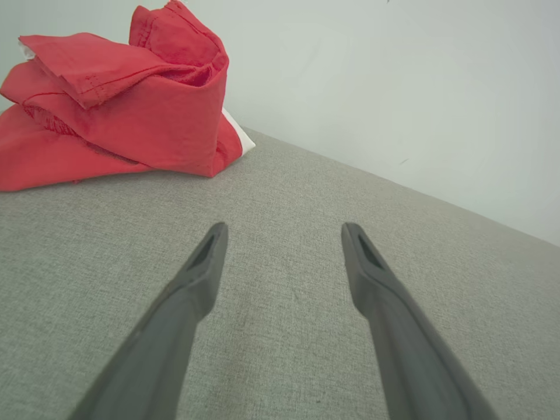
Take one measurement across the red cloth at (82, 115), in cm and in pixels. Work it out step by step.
Physical size: about 12.2 cm
Endpoints: (77, 33), (87, 177)
Size in the image = sqrt((87 - 77)^2 + (177 - 33)^2) = 144 px
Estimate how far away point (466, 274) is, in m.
0.309
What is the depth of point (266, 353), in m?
0.182
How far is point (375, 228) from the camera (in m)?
0.314
